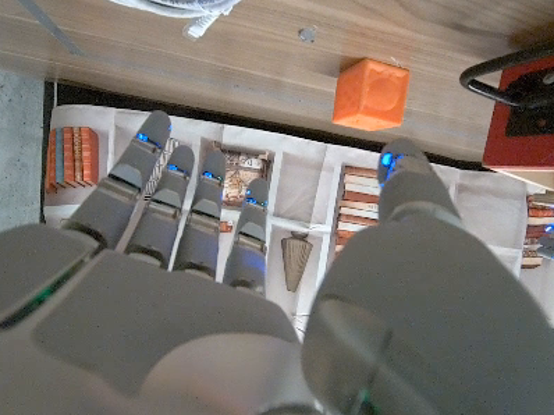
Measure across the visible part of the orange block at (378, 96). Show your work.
Actual size ~ 7.1 cm
Edges: (337, 89), (406, 101)
Size in the image = sqrt((406 - 337)**2 + (101 - 89)**2) = 70 px
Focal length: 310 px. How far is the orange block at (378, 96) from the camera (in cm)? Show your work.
Depth = focal length * actual size / size in the image = 310 * 7.1 / 70 = 31.4 cm
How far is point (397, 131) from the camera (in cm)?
61.5
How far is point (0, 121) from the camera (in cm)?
67.0
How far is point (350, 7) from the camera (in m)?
0.231
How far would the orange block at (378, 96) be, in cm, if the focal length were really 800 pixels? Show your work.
Depth = focal length * actual size / size in the image = 800 * 7.1 / 70 = 81.1 cm
